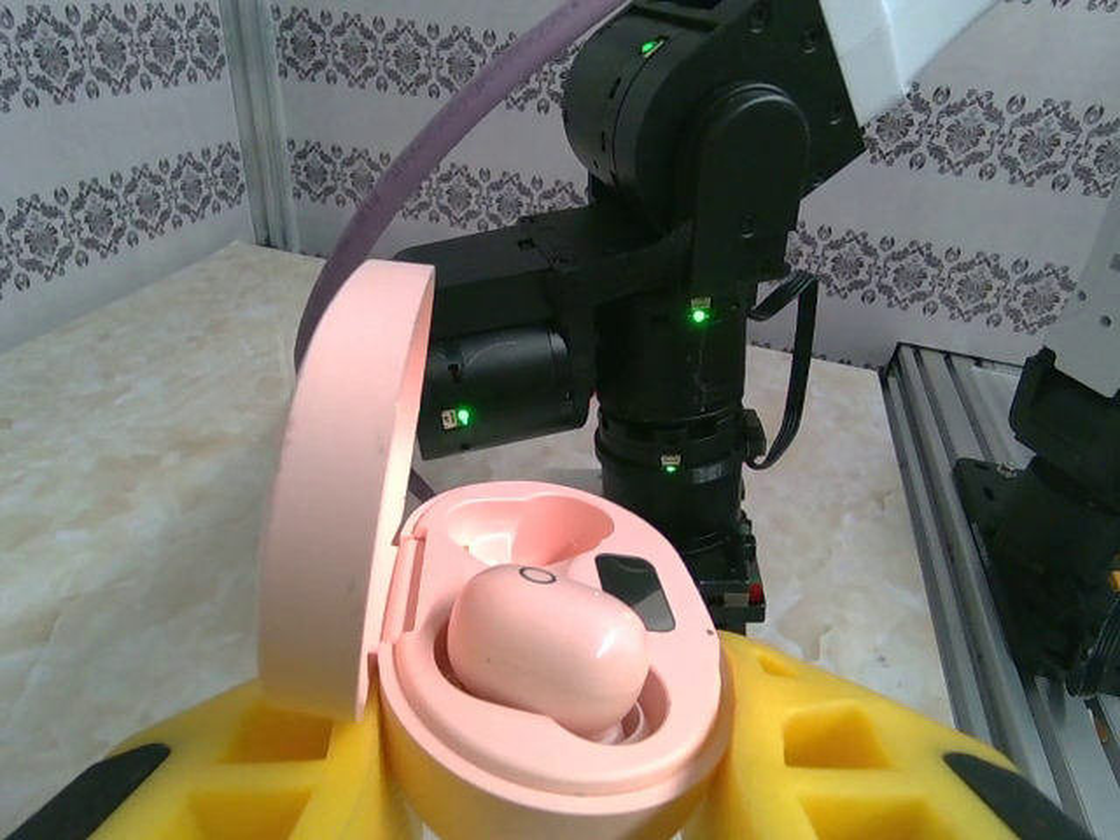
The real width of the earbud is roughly 14 mm.
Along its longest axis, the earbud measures 21 mm.
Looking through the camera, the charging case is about 63 mm away.
